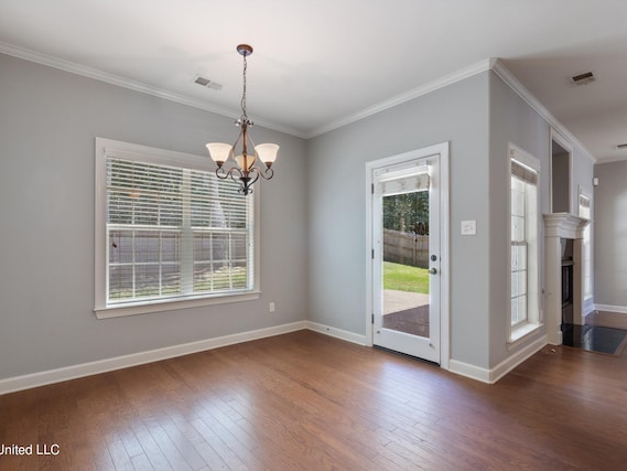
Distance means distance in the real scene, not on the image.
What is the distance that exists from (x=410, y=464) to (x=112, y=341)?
288 cm

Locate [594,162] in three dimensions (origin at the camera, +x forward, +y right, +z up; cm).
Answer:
(631, 542, 140)

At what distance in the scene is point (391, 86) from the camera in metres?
3.46

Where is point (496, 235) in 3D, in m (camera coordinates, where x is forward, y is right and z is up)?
(3.10, 1.73, 0.00)

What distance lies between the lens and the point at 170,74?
3223 millimetres

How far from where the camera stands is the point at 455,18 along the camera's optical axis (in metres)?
2.41

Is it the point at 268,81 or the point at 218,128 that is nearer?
the point at 268,81

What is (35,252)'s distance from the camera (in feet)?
9.44

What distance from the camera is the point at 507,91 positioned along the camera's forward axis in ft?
10.7

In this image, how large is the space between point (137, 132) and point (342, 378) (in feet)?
10.5

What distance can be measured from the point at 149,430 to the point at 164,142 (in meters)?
2.75

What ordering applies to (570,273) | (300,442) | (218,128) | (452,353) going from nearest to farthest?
1. (300,442)
2. (452,353)
3. (218,128)
4. (570,273)

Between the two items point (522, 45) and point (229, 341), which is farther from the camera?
point (229, 341)

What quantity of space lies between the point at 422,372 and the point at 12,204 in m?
3.93

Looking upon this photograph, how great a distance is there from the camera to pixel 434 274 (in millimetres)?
3382

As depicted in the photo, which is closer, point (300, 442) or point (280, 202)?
point (300, 442)

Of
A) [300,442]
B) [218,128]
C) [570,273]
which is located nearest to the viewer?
[300,442]

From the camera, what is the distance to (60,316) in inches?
117

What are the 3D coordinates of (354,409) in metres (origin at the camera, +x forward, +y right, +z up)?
(2.49, 0.31, -1.31)

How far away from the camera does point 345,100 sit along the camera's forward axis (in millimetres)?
3821

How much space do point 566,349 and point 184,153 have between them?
16.4 ft

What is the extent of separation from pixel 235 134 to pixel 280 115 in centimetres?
63

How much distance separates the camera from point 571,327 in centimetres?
485
